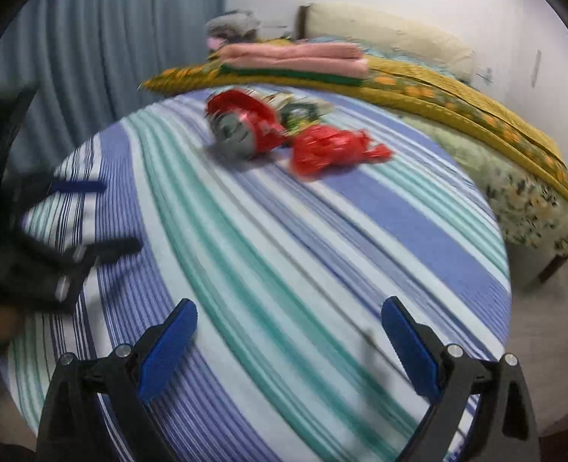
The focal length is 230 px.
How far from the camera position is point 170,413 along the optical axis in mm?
81

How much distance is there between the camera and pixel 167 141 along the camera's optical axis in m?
0.266

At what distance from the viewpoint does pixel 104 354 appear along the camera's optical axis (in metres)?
0.094

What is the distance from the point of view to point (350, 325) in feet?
0.390

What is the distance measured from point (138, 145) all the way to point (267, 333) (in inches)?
11.96

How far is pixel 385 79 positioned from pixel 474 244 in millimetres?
454

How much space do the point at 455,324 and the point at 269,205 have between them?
6.47 inches

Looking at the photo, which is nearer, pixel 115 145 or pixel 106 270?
pixel 106 270

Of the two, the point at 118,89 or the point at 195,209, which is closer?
the point at 195,209

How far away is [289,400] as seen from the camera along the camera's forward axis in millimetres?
92

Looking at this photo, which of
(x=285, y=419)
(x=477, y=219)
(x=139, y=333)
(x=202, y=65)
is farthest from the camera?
(x=202, y=65)

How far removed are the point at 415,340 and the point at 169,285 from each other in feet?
0.453

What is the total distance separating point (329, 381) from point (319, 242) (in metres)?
0.091

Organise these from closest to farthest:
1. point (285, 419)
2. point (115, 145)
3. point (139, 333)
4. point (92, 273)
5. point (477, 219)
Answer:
point (285, 419), point (139, 333), point (92, 273), point (477, 219), point (115, 145)

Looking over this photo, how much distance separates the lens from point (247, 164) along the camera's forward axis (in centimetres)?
22.2

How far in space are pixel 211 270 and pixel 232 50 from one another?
0.524 meters

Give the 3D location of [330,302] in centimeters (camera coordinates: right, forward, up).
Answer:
(2.7, 12.9, -4.1)

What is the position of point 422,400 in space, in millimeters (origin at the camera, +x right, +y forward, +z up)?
(76, 85, -92)

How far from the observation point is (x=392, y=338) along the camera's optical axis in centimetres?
9.4

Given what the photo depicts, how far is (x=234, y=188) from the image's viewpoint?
0.641ft

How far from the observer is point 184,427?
77 mm

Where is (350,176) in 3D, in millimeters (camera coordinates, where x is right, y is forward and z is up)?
(63, 212, 52)

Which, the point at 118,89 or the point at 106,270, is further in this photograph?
the point at 118,89
